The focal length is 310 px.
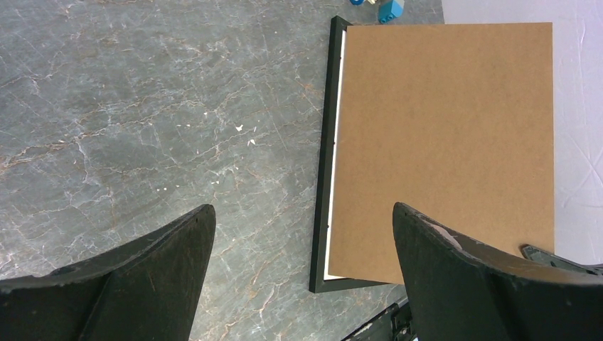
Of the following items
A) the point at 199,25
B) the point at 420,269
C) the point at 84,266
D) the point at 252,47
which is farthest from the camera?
the point at 252,47

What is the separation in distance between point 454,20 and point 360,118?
50.2 centimetres

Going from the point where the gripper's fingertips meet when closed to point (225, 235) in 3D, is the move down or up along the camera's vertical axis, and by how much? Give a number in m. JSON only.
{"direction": "down", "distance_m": 0.060}

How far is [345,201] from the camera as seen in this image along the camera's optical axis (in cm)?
47.7

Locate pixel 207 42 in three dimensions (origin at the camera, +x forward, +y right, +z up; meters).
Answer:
(0.376, -0.121, 0.158)

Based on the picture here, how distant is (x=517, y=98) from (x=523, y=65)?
0.050 meters

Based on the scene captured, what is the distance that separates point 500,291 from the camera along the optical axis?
0.066 meters

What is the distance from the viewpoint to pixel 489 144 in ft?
1.432

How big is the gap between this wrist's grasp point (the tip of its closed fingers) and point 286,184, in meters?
0.289

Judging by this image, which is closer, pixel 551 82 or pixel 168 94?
pixel 168 94

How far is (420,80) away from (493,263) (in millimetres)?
445

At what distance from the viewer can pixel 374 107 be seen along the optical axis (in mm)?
484

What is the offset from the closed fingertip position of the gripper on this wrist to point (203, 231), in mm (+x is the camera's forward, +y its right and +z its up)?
(-18, -42, -7)

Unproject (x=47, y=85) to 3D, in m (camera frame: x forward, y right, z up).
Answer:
(0.279, -0.238, 0.079)

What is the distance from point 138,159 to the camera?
322mm

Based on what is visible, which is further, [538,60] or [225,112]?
[538,60]

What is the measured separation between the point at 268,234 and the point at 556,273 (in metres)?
0.371

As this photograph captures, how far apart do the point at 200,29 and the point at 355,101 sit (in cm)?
24.8

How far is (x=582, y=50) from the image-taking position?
0.603 metres

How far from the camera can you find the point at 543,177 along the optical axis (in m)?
0.416

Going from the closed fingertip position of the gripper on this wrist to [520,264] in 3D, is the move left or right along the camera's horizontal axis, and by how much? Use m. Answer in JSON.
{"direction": "right", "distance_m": 0.055}

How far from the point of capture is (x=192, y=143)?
359 millimetres

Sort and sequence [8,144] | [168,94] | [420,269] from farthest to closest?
[168,94]
[8,144]
[420,269]

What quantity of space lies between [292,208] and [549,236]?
350mm

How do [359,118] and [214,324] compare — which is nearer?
[214,324]

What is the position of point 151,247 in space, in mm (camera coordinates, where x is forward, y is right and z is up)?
(91, -46, -23)

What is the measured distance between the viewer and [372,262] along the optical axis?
1.499 feet
